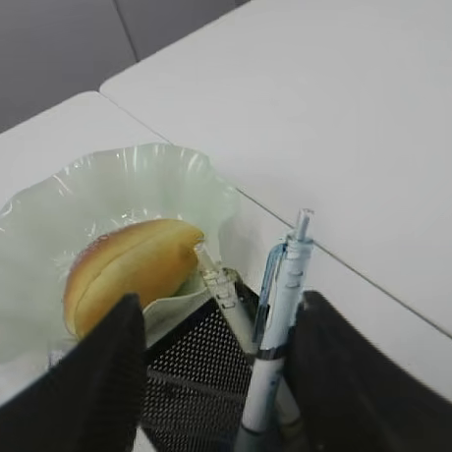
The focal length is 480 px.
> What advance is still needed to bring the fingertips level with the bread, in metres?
0.179 metres
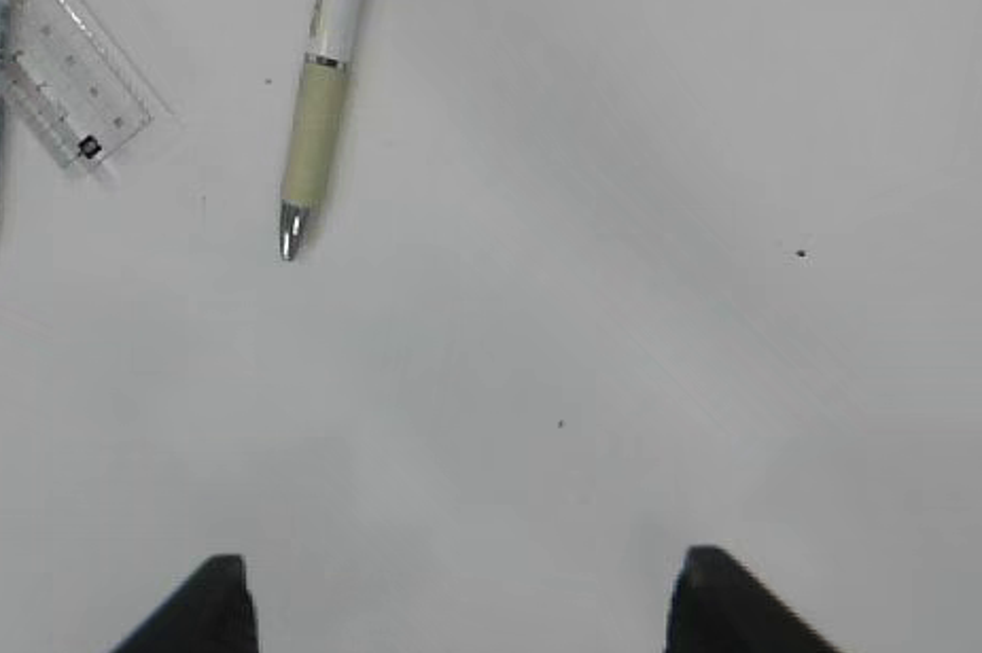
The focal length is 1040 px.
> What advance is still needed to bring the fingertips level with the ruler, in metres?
0.201 metres
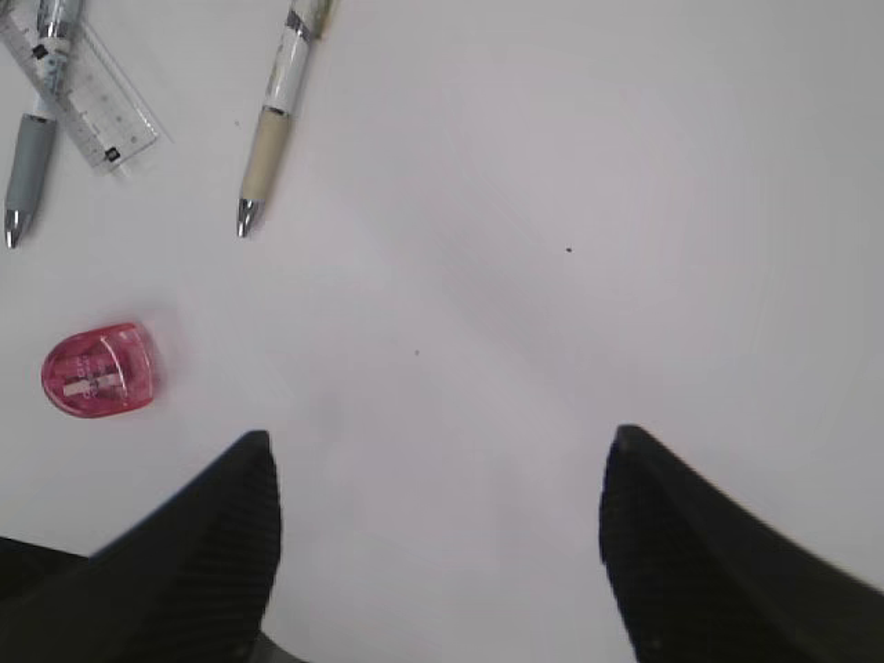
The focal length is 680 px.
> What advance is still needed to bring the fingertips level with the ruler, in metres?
0.198 metres
